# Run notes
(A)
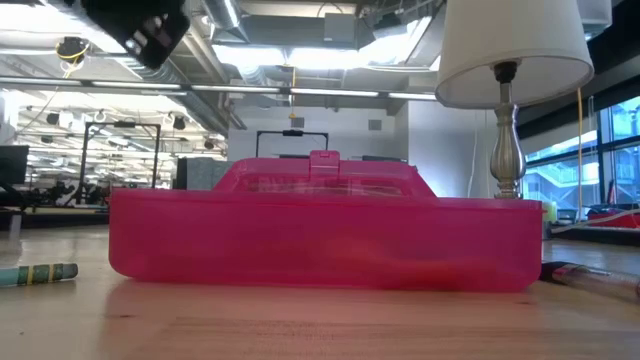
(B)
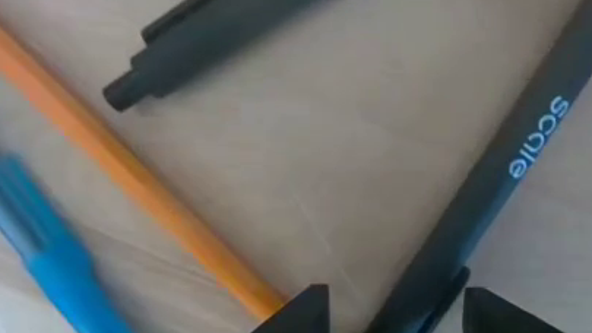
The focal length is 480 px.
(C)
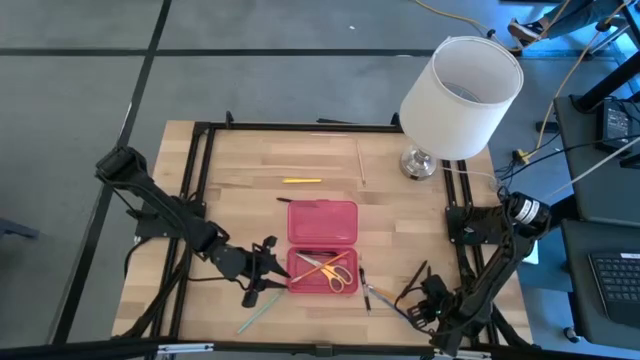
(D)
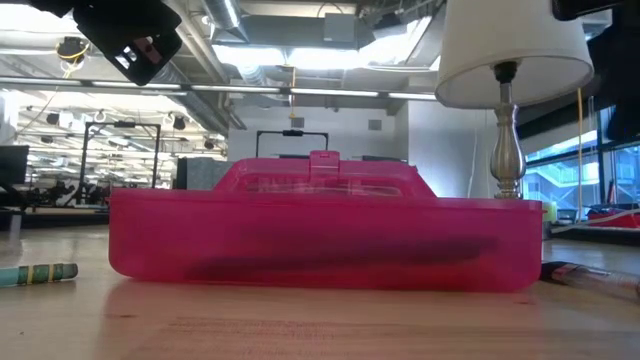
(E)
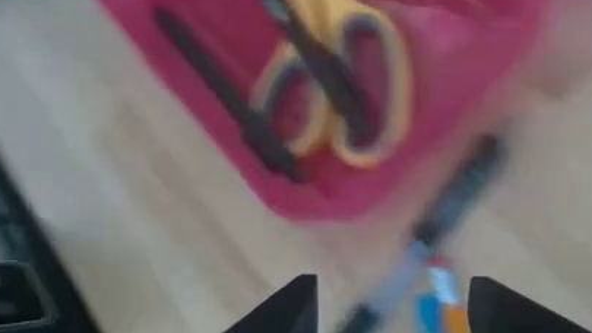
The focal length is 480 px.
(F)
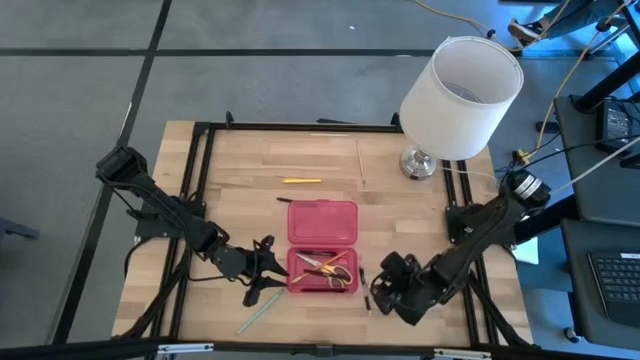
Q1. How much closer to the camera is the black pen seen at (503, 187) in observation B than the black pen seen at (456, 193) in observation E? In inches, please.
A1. 3.6

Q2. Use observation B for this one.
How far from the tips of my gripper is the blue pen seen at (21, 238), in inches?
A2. 3.6

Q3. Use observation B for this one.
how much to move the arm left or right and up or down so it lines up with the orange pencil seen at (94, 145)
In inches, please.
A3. 2.7 left and 1.4 up

